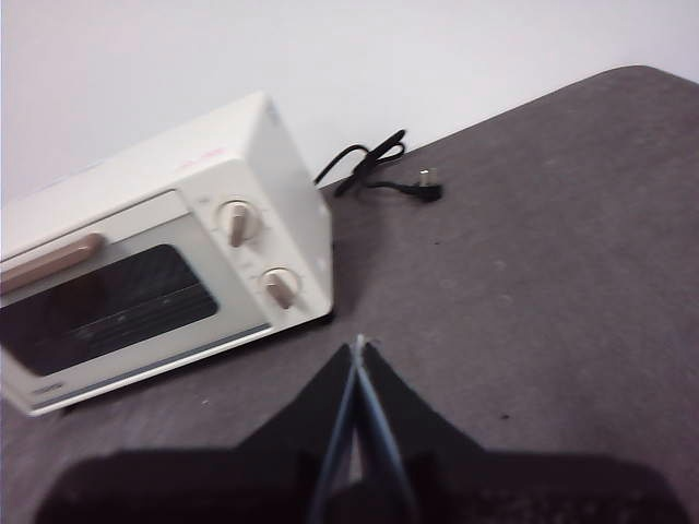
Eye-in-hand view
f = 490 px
(1) Should the end effector go left or right so it's aligned with the beige handle seen at (73, 253)?
Solution: left
(2) In the direction the gripper is pointing, how far off is the beige handle seen at (73, 253) in centimetres? Round it.
Solution: 26
